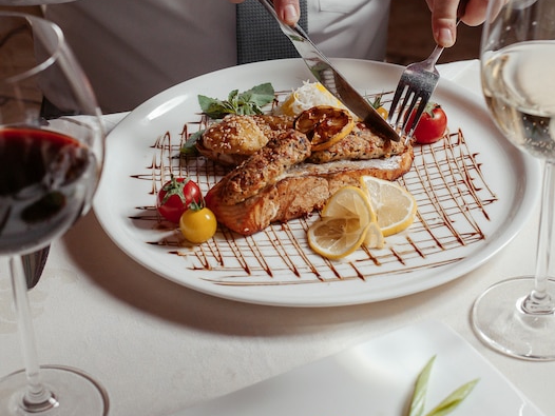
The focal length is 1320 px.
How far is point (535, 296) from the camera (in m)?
0.799
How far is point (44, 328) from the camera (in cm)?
79.9
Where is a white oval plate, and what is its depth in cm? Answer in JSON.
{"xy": [281, 255], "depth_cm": 87.4}
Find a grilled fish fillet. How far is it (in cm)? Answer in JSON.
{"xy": [290, 184], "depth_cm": 91.3}
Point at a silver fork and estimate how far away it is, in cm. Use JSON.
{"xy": [419, 84], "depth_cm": 102.7}
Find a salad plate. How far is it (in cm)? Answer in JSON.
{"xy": [348, 401], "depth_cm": 72.5}
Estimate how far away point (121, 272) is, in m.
0.849
